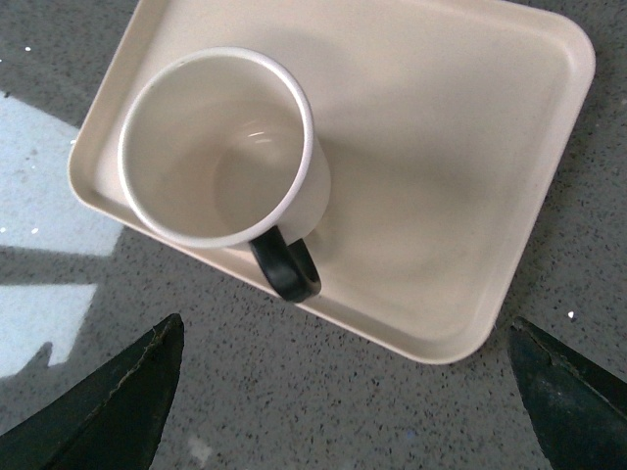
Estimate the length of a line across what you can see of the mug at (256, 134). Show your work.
True size ≈ 8.6 cm
Opposite edges: (200, 248), (288, 72)
Apparent size = √((288 - 200)² + (248 - 72)²) = 197 px
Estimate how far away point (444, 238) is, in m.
0.238
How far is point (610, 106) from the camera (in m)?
0.233
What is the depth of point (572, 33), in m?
0.229
